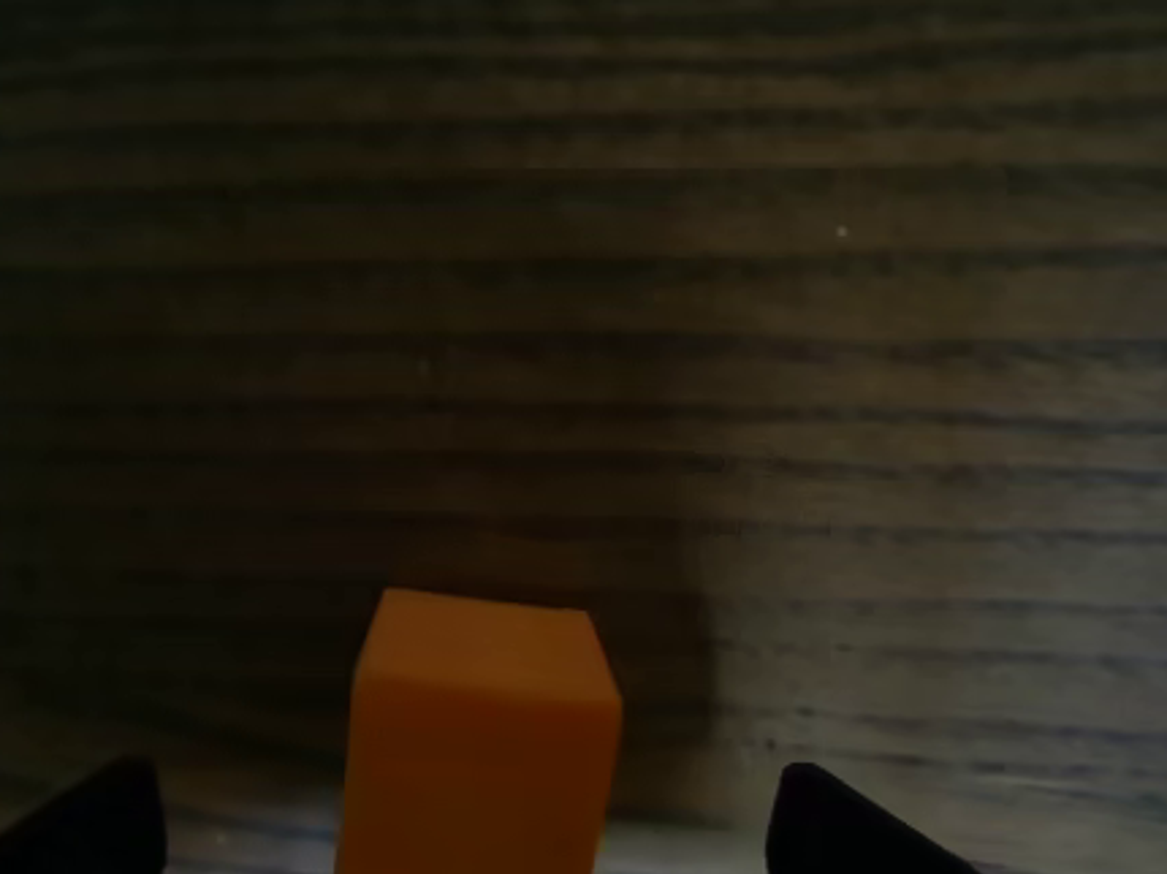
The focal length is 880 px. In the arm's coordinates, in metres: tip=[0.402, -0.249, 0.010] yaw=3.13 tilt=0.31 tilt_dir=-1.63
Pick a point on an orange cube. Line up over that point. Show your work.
Orange cube: at (476, 761)
Spot straight below the gripper: (459, 814)
Gap right in the picture ≈ 0.001 m
Gap up in the picture ≈ 0.011 m
Picture right, in the arm's axes = (cos(yaw), sin(yaw)) = (cos(3.13), sin(3.13)) = (-1.000, 0.012)
Picture up, in the arm's axes = (-sin(yaw), cos(yaw)) = (-0.012, -1.000)
Move = gap right × picture right + gap up × picture up = 0.001 × (-1.000, 0.012) + 0.011 × (-0.012, -1.000) = (-0.001, -0.011) m
New position = tip + move = (0.402, -0.249) + (-0.001, -0.011) = (0.401, -0.260) m
Distance to move = √((-0.001)² + (-0.011)²) = 0.011 m
Lined up before moving (within 0.02 m)? 0.011 < 0.02, so yes
